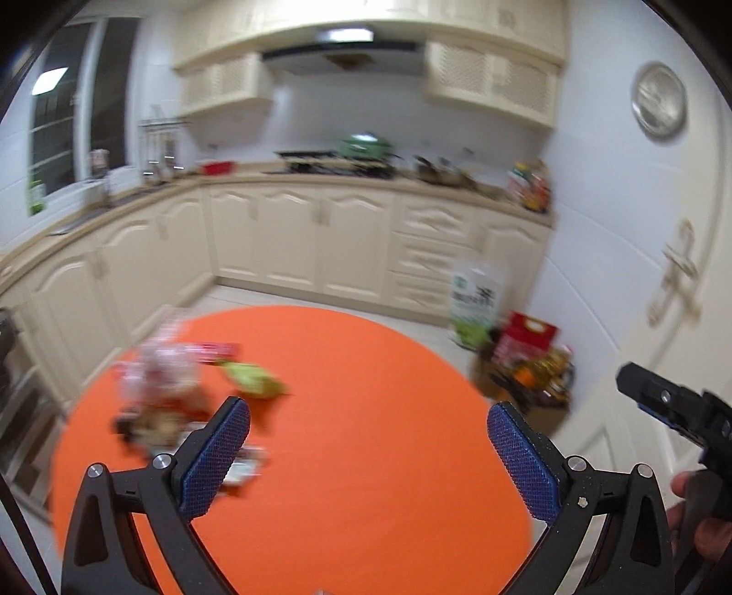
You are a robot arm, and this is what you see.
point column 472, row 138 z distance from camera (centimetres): 156.0
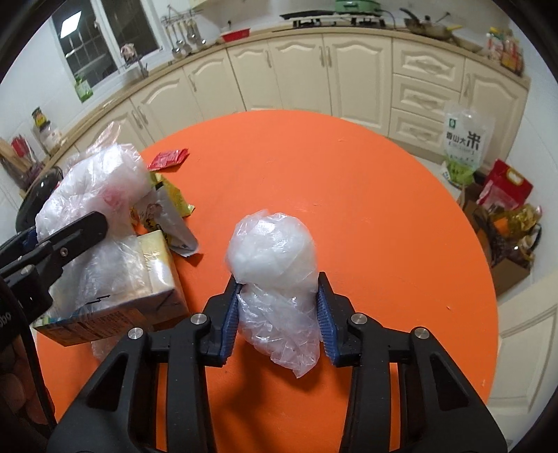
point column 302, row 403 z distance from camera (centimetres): 8.9
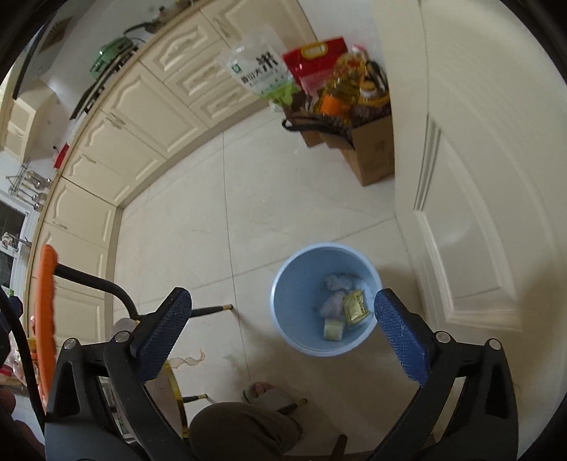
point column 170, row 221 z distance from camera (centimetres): 121.6
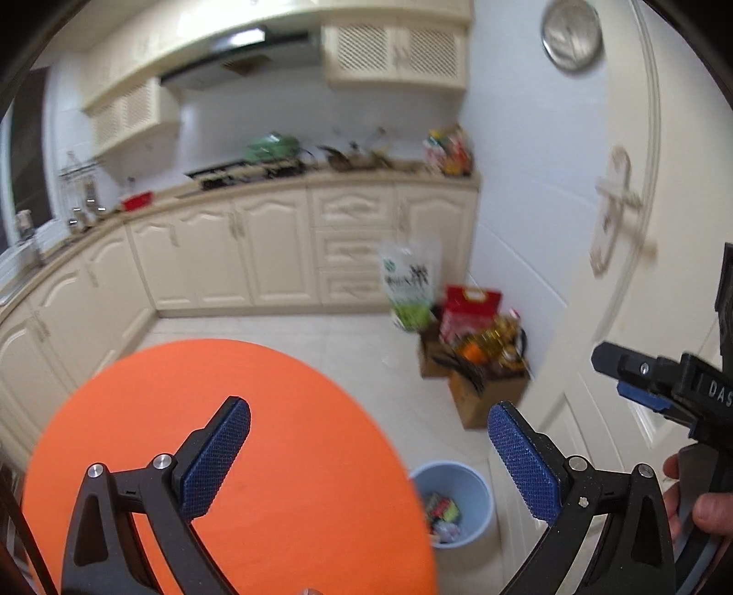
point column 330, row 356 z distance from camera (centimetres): 143.0
